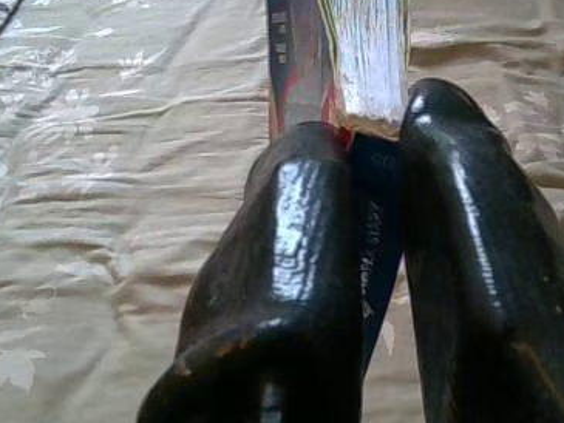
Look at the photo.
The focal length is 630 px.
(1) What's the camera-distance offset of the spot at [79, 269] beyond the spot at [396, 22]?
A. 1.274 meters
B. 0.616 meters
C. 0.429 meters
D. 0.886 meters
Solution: C
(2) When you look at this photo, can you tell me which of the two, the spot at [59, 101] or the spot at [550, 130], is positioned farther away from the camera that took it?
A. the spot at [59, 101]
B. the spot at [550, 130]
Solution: A
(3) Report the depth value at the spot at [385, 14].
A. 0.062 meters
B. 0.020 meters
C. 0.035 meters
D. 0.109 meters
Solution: D
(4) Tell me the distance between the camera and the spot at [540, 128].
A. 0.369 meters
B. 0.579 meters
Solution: B
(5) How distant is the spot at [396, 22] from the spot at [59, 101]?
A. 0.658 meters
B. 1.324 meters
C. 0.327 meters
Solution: A
